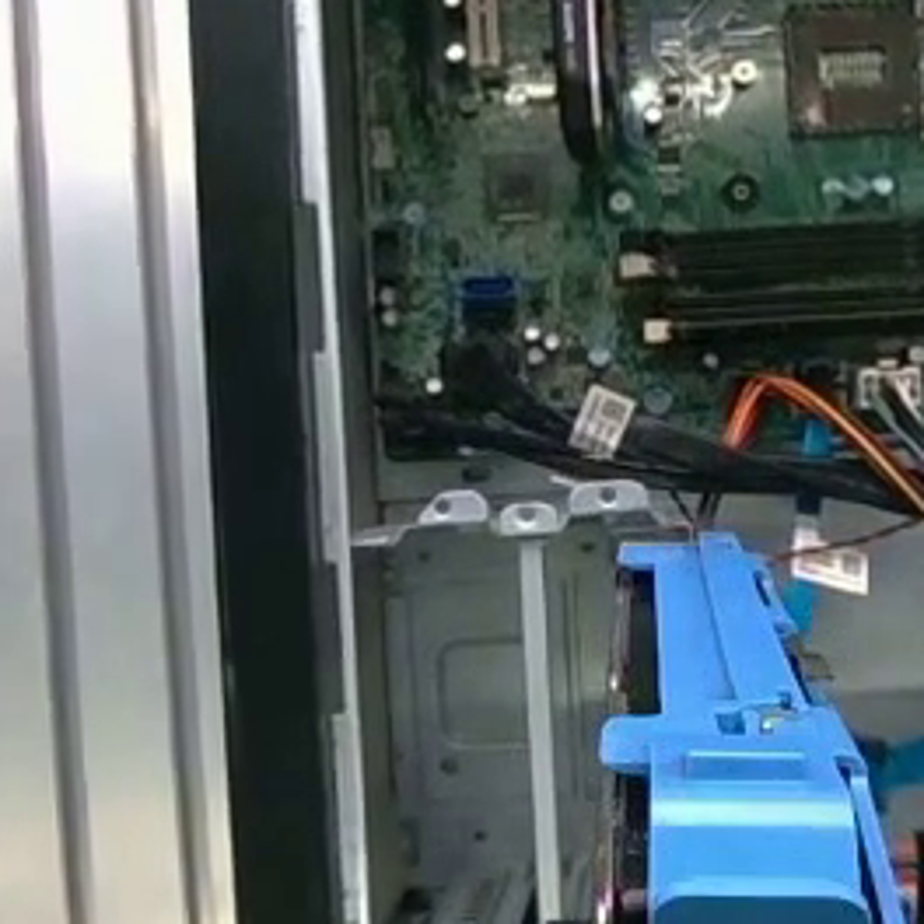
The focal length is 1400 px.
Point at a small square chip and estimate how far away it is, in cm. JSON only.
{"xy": [848, 57], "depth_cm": 44.3}
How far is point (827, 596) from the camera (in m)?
0.457
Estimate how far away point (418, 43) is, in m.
0.442
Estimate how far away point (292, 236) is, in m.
0.290
